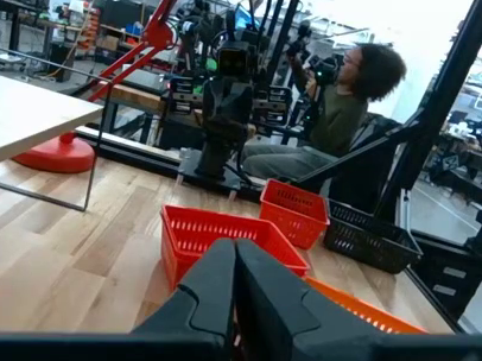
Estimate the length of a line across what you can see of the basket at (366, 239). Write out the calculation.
Physical size: about 14.7 cm
Opposite edges: (331, 224), (418, 259)
Apparent size = sqrt((418 - 331)^2 + (259 - 224)^2) = 94 px
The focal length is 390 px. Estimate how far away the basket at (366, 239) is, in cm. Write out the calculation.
Distance = focal length * physical size / apparent size = 390 * 14.7 / 94 = 61.0 cm
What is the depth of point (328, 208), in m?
0.683
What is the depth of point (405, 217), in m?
0.732
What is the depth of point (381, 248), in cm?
63.3
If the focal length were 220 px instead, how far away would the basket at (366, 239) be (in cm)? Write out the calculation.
Distance = focal length * physical size / apparent size = 220 * 14.7 / 94 = 34.4 cm
